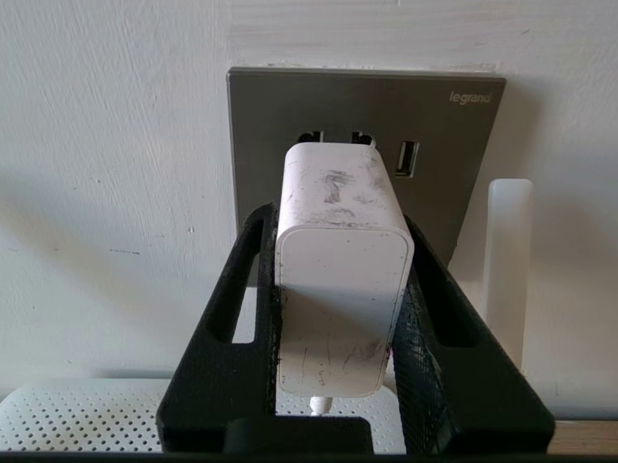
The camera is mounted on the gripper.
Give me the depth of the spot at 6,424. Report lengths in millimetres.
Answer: 196
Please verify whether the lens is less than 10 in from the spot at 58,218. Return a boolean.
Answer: true
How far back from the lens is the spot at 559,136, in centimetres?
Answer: 15.8
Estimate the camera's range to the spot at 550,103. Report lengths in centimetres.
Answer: 15.1
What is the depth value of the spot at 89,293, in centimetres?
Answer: 19.5
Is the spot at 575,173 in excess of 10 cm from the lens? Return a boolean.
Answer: true
